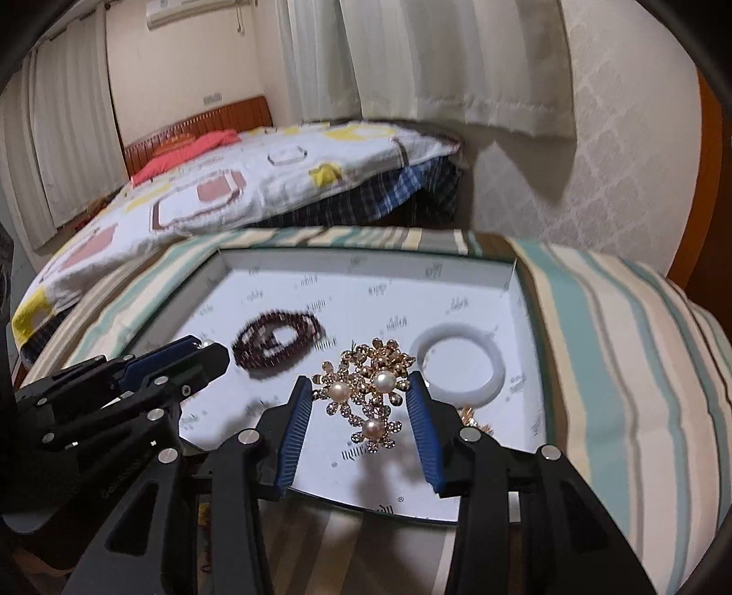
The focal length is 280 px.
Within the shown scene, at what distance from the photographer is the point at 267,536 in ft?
0.376

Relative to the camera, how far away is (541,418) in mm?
126

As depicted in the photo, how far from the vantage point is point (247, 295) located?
0.279 m

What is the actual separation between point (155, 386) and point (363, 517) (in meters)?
0.123

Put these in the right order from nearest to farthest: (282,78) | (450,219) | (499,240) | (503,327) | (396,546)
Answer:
(396,546)
(503,327)
(499,240)
(450,219)
(282,78)

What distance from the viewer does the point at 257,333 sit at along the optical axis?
22.3 centimetres

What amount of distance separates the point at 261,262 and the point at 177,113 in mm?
2604

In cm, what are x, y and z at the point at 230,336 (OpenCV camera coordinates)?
(-11.7, 2.1, 23.8)

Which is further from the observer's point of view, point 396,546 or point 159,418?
point 396,546

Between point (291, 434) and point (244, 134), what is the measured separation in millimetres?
2540

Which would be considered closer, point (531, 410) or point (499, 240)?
point (531, 410)

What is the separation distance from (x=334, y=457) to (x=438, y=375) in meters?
0.089

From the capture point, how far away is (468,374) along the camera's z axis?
0.182 m

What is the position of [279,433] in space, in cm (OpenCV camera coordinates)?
(-2.4, 3.7, 7.8)

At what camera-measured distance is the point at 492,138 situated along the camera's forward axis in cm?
62.7

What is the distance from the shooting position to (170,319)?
245mm

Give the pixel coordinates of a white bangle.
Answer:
(462, 371)

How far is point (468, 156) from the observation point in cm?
74.2
